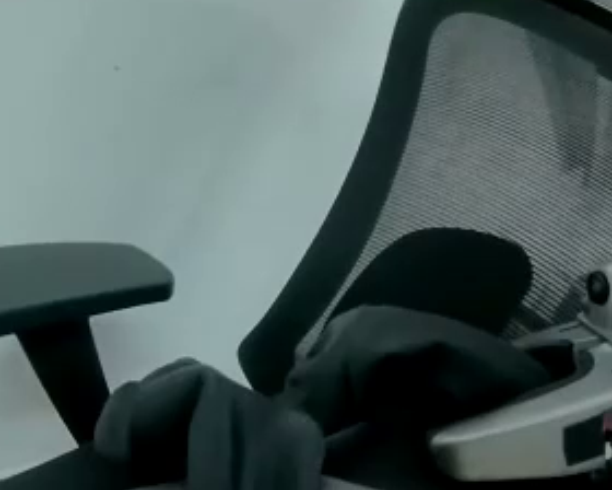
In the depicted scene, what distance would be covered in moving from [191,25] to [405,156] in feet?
0.862

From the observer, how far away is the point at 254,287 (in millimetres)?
566

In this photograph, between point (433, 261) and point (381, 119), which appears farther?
point (381, 119)

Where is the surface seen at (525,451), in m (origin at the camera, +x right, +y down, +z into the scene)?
(0.093, 0.076, 0.108)

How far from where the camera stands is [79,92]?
0.889ft

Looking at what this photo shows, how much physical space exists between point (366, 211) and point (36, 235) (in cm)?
35.1

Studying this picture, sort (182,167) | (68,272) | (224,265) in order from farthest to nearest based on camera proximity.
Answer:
(224,265) → (182,167) → (68,272)

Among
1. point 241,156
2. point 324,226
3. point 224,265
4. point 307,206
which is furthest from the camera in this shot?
point 307,206

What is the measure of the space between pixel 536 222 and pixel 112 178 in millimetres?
432

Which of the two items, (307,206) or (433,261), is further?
(307,206)

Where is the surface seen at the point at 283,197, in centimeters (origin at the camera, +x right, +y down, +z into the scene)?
(-3.4, -7.3, 51.9)

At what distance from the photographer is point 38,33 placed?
22.2cm

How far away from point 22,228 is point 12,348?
17.3cm

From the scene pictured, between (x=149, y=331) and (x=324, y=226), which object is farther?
(x=149, y=331)

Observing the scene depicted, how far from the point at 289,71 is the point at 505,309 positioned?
372 mm

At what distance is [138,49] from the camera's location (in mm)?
293

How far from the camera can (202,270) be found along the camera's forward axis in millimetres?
472

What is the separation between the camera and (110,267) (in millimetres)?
224

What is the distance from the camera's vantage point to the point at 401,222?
0.348 meters

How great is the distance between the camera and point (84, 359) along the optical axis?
211 mm

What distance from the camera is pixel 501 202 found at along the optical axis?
0.316m

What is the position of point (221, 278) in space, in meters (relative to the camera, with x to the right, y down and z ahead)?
(-0.131, 0.051, 0.506)

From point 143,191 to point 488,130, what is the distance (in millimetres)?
379
